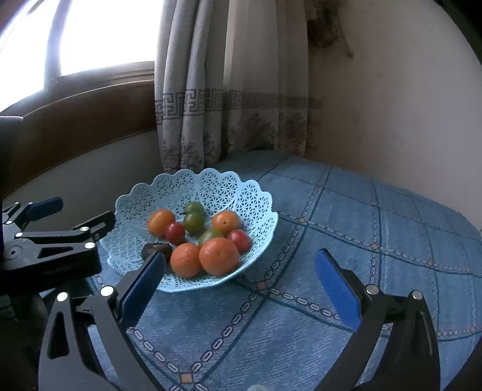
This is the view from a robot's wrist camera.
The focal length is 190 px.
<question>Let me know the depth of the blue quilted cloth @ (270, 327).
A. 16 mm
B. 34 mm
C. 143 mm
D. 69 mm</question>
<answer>C. 143 mm</answer>
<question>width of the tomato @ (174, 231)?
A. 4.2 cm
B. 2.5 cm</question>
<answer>B. 2.5 cm</answer>
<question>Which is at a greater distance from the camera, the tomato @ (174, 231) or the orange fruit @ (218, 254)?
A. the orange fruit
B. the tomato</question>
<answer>B. the tomato</answer>
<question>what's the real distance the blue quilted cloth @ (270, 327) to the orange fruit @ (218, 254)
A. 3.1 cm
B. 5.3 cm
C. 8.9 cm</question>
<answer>C. 8.9 cm</answer>
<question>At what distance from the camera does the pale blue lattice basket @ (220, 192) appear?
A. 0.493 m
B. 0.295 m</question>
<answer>B. 0.295 m</answer>
